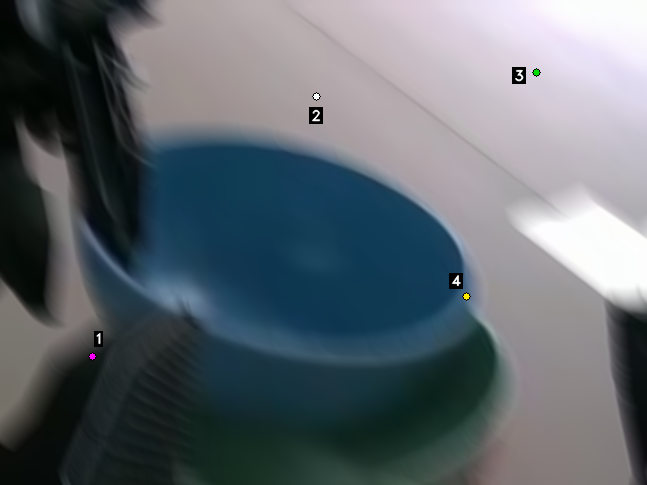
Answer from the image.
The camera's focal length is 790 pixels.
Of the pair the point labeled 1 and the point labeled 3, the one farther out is the point labeled 3.
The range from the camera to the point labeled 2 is 56.9 centimeters.
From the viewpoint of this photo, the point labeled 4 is 25.0 centimeters away.
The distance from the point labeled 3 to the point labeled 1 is 57.1 centimeters.
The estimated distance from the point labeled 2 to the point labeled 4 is 34.5 centimeters.
